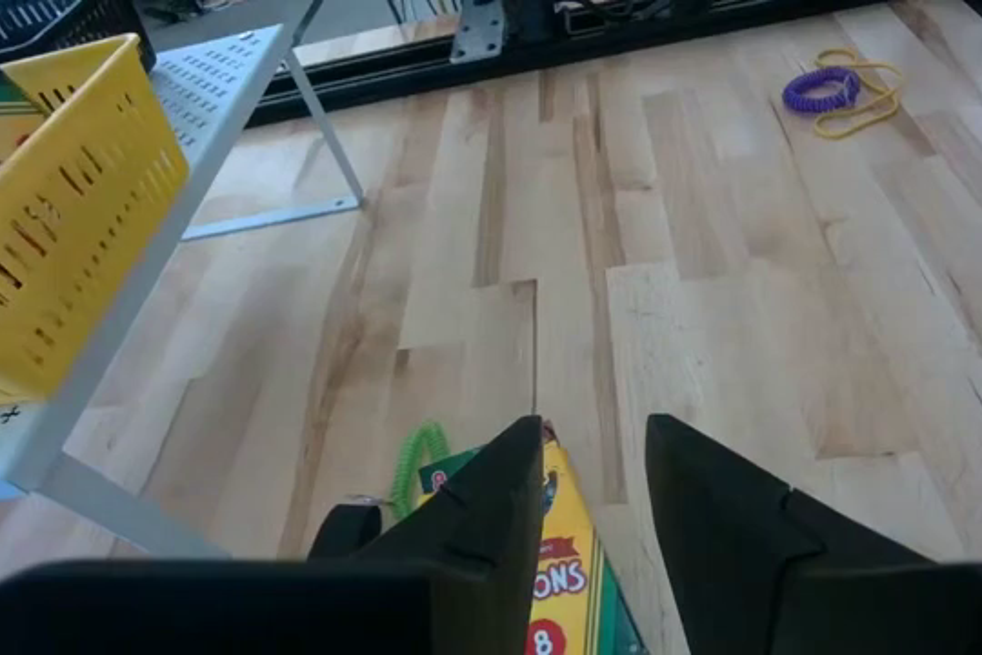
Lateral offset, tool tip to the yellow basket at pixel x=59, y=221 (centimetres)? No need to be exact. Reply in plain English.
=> The side offset from the fingertips to the yellow basket works out to 18 cm left.
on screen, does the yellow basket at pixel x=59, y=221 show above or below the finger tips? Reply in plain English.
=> The yellow basket at pixel x=59, y=221 appears above the finger tips in the camera image.
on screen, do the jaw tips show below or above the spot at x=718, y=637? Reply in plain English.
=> The jaw tips appear above the spot at x=718, y=637 in the camera image.
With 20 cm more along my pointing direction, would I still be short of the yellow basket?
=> no
